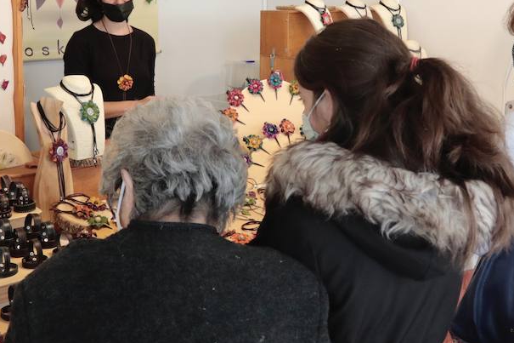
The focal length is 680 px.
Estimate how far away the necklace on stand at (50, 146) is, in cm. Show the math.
Edge pixels: (43, 97), (47, 209)
Physical size: about 38.3 cm
Size in pixels = sqrt((47 - 43)^2 + (209 - 97)^2) = 112 px
Depth = focal length * physical size / size in pixels = 680 * 38.3 / 112 = 232.5 cm
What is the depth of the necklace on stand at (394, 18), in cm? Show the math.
Edge pixels: (388, 0), (403, 38)
Physical size: about 29.3 cm
Size in pixels = sqrt((403 - 388)^2 + (38 - 0)^2) = 41 px
Depth = focal length * physical size / size in pixels = 680 * 29.3 / 41 = 486.0 cm
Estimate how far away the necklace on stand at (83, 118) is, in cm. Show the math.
Edge pixels: (77, 74), (92, 162)
Physical size: about 31.0 cm
Size in pixels = sqrt((92 - 77)^2 + (162 - 74)^2) = 89 px
Depth = focal length * physical size / size in pixels = 680 * 31.0 / 89 = 236.9 cm
